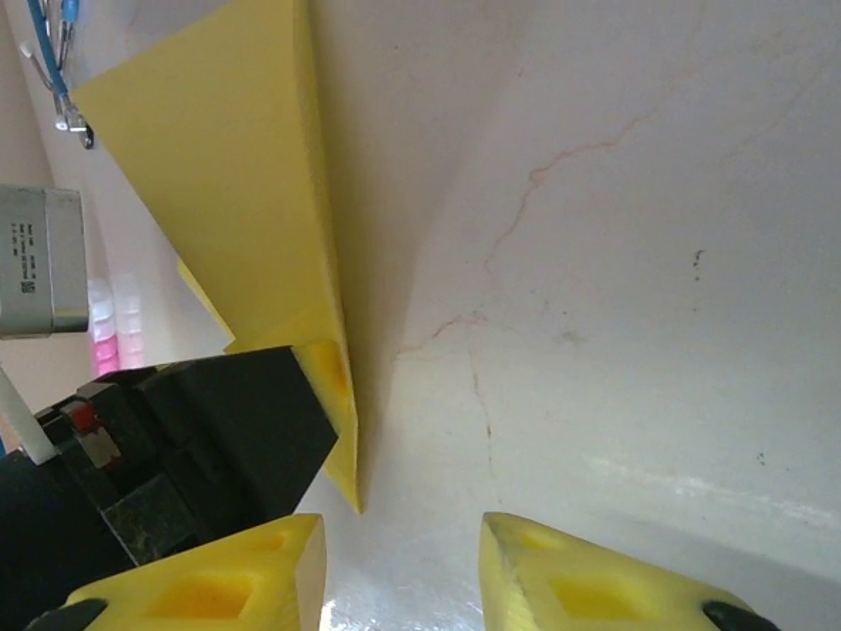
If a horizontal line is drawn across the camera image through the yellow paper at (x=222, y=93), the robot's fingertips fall below it.
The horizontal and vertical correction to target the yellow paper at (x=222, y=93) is 0.068 metres to the left and 0.062 metres up.
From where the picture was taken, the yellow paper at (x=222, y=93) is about 0.210 metres away.
